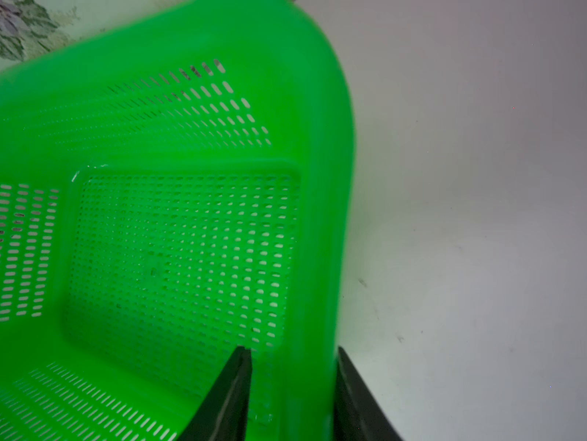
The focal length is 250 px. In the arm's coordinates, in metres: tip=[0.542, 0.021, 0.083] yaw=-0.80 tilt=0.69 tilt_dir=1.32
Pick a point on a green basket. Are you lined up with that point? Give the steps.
Green basket: pixel (143, 167)
Spot straight below the gripper: (285, 360)
Gap right in the image ≈ -0.179 m
Gap up in the image ≈ 0.113 m
Image right, in the arm's axes = (cos(yaw), sin(yaw)) = (cos(-0.80), sin(-0.80)) = (0.697, -0.717)
Image up, in the arm's axes = (-sin(yaw), cos(yaw)) = (0.717, 0.697)
Move = gap right * image right + gap up * image up = -0.179 * (0.697, -0.717) + 0.113 * (0.717, 0.697) = (-0.044, 0.207) m
New position = tip + move = (0.542, 0.021) + (-0.044, 0.207) = (0.498, 0.228) m
Length of the move = sqrt((-0.044)^2 + 0.207^2) = 0.212 m
Lined up (within 0.02 m)? 0.212 >= 0.02, so no
